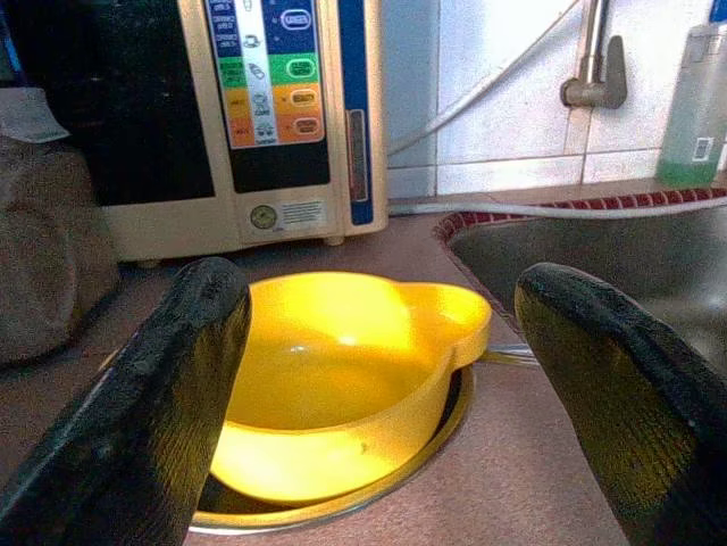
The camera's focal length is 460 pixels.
Operator: what is distance of the shallow metal dish @ (342, 507) to the camera
Measure in m. Round it. Just the number.
Robot: 0.15
Operator: does the bowl @ (342, 388) exceed 0.3 meters in distance from the camera
Write 1 for yes and 0 for no.
Robot: 0
Operator: Is the spot at (342, 243) more distant from the camera than 0.3 meters? Write 1 for yes and 0 for no.
Robot: 1
